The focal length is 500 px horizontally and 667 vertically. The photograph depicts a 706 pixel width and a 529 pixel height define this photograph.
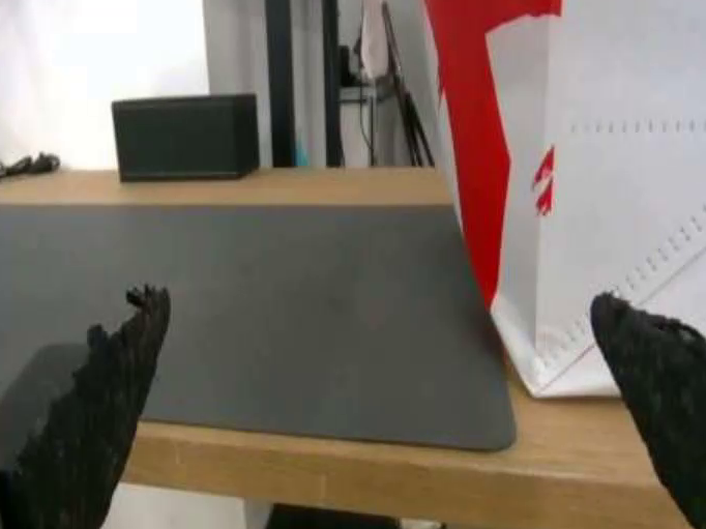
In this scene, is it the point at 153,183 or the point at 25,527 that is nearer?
the point at 25,527

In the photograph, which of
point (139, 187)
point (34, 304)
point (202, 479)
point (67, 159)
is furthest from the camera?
point (67, 159)

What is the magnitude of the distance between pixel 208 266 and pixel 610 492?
32.4 centimetres

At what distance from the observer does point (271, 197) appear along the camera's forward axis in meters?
0.664

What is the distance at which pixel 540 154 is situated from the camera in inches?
8.73

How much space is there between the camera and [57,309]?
0.360m

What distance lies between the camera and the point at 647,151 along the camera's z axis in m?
0.212

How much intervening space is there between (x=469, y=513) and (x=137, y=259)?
0.352 metres

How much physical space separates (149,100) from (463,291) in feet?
2.033

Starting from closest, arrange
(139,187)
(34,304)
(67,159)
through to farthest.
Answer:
(34,304)
(139,187)
(67,159)

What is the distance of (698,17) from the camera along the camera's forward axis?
203mm

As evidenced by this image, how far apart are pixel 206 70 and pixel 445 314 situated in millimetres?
713

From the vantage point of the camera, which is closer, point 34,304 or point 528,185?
point 528,185

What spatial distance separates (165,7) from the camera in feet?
2.879

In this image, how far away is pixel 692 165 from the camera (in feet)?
0.687

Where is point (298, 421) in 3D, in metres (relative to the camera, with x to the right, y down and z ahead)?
(-0.025, 0.053, 0.224)

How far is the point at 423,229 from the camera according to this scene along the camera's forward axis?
49.3 centimetres

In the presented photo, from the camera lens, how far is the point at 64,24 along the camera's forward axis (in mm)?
910

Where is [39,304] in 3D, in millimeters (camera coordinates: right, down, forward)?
(-235, 23, 369)

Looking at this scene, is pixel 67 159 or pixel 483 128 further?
pixel 67 159

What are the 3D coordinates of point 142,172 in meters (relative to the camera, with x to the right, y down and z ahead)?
(-0.338, -0.110, 0.805)

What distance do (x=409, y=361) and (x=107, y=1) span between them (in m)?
0.866

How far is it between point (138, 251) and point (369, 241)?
21.4 cm
